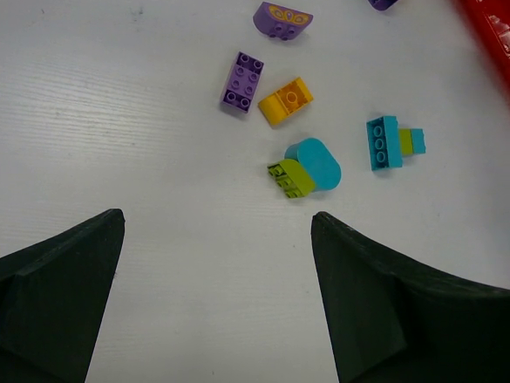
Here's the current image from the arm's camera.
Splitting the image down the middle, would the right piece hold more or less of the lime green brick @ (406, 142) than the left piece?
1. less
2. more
2
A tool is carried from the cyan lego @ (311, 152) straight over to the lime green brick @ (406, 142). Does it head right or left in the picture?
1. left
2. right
2
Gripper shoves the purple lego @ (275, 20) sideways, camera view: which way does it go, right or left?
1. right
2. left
1
